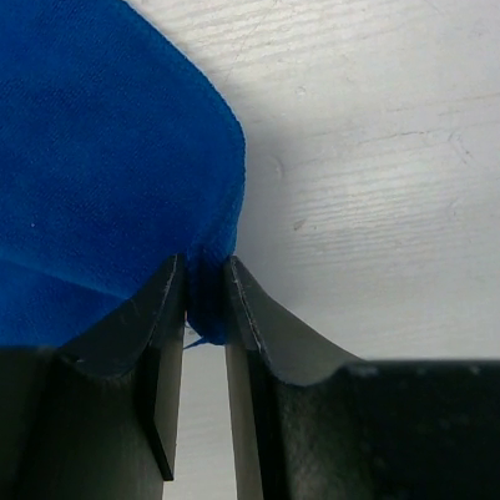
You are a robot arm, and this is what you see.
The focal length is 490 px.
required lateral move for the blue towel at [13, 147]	left
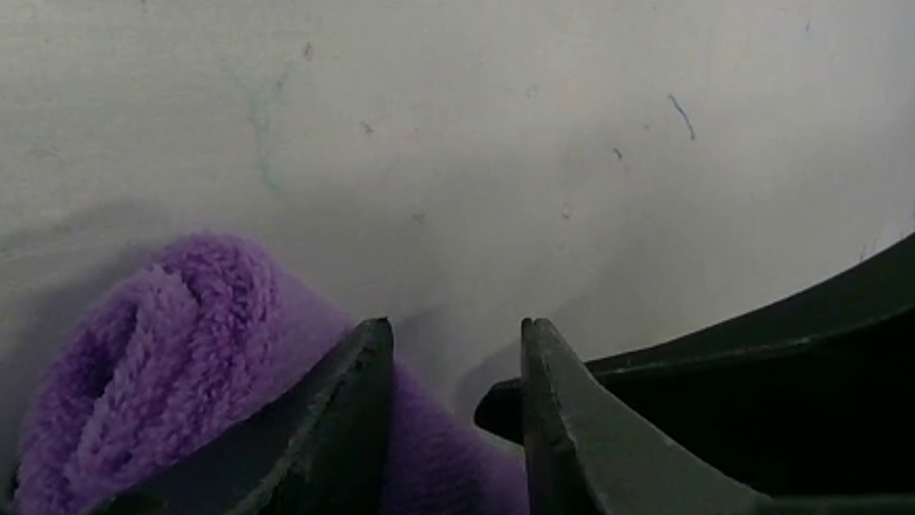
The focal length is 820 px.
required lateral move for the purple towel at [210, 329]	left
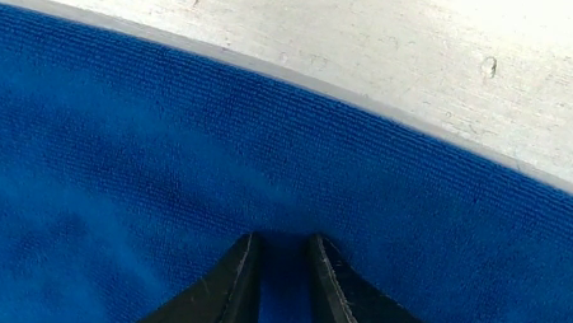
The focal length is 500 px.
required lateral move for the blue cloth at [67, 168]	left
